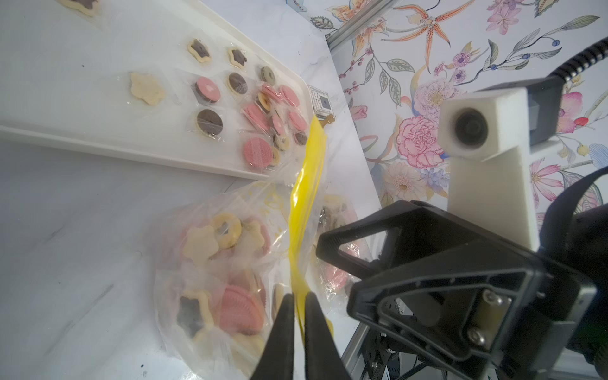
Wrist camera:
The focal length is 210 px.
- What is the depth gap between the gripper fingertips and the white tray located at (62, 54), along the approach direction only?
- 14.0 cm from the fingertips.
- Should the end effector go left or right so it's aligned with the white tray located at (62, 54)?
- Left!
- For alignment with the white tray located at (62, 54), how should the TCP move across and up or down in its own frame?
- Move 19.8 cm to the left and 9.9 cm up.
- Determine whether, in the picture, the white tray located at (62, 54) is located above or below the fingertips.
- In the picture, the white tray located at (62, 54) is above the fingertips.
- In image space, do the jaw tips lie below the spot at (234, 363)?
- No.
